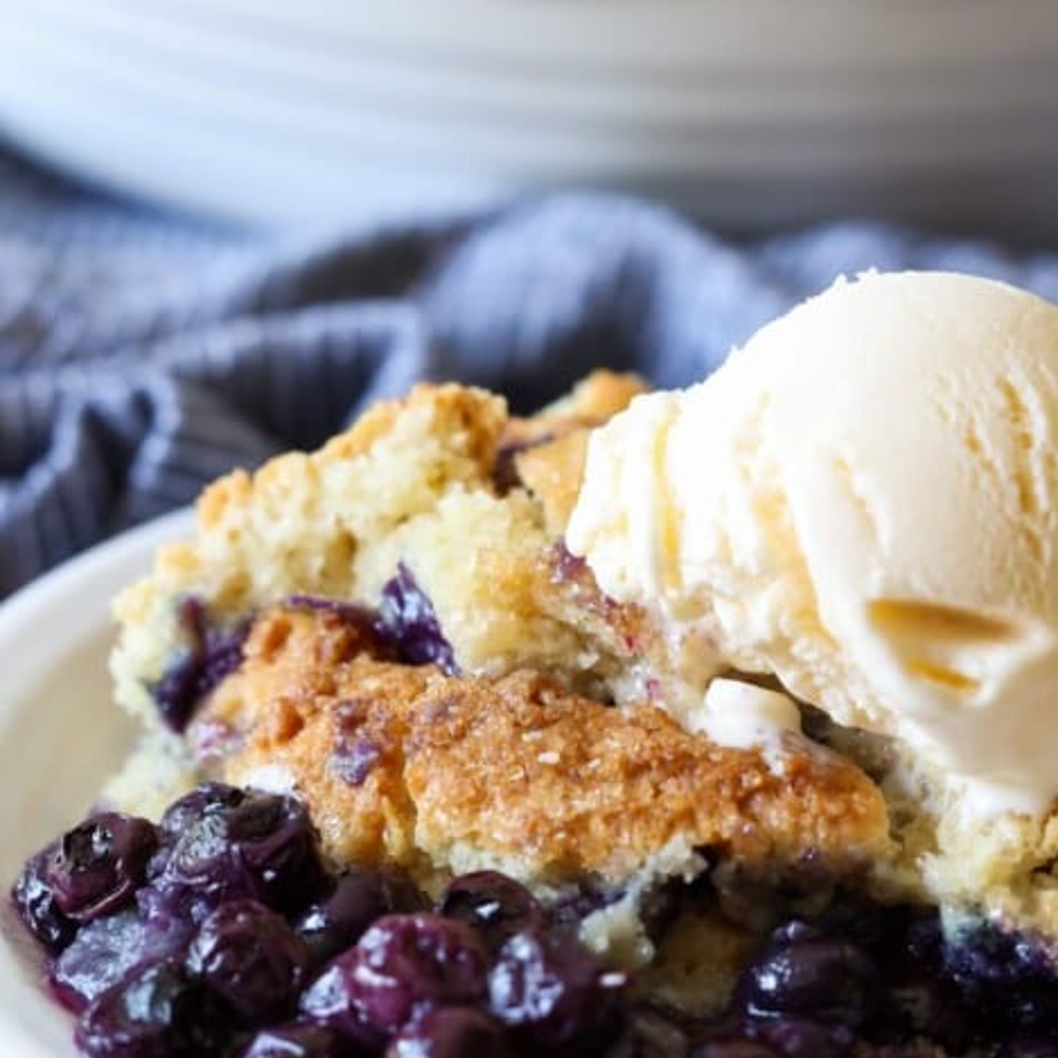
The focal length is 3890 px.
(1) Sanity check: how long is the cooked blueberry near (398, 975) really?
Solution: 1.6cm
